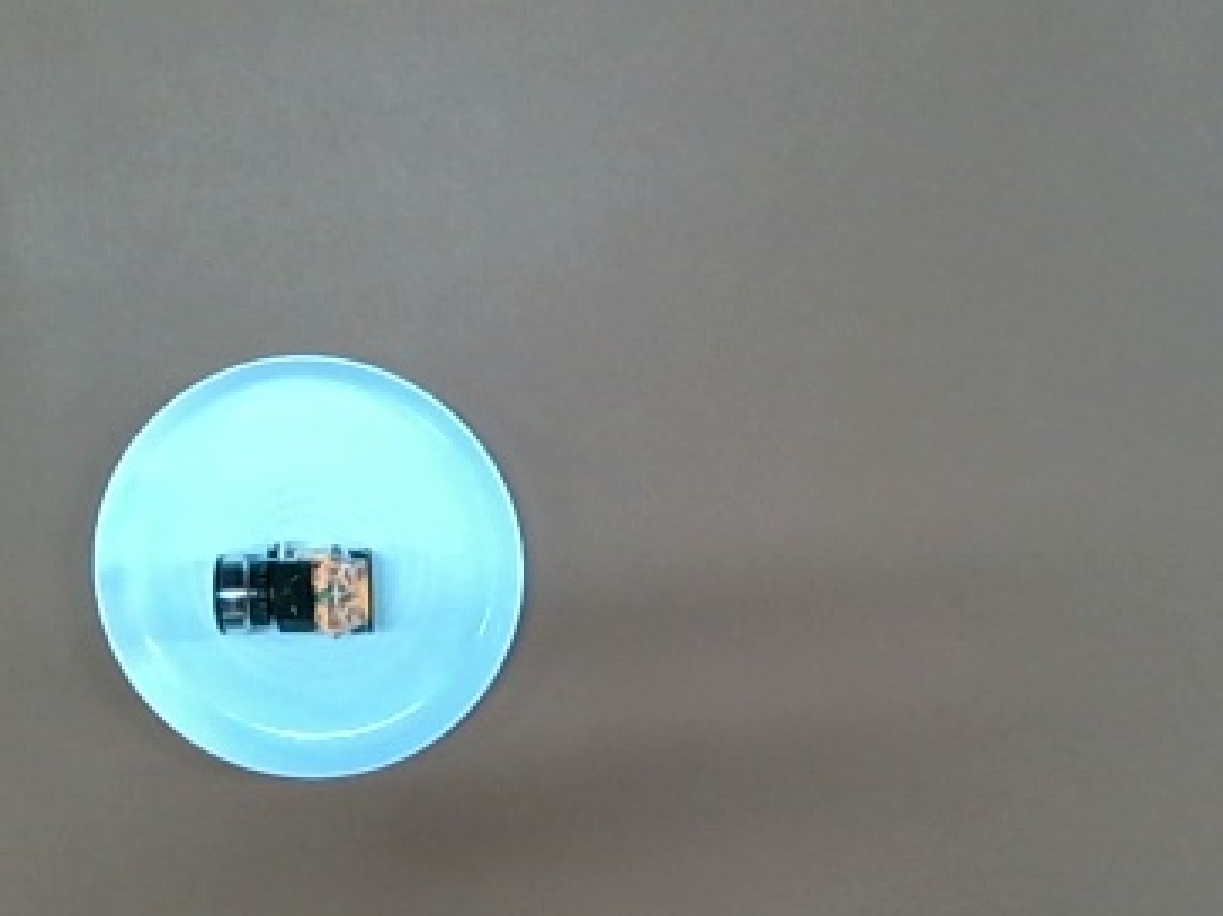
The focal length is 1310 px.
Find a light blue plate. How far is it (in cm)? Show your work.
Location: (302, 447)
Endpoints: (96, 566), (521, 566)
Size in pixels = 521 − 96 = 425 px
Actual size ≈ 18.4 cm
Depth = focal length × actual size / size in pixels = 1310 × 18.4 / 425 = 56.7 cm
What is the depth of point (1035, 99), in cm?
55.3
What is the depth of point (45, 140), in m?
0.544
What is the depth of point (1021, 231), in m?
0.563
